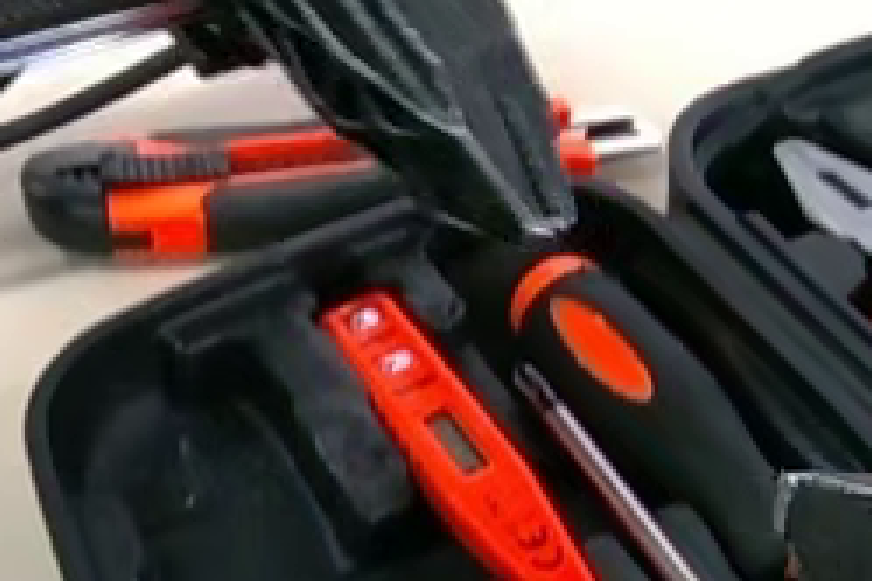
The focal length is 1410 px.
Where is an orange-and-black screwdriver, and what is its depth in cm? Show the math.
Position in the image: (471, 474)
Edges: (494, 573), (563, 519)
Size in the image = √((563 − 494)² + (573 − 519)²) = 88 px
Physical size ≈ 1.6 cm
Depth = focal length × physical size ÷ size in the image = 1410 × 1.6 ÷ 88 = 25.6 cm
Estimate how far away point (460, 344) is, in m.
0.29
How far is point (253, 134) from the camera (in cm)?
35.2
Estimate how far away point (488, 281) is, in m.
0.30
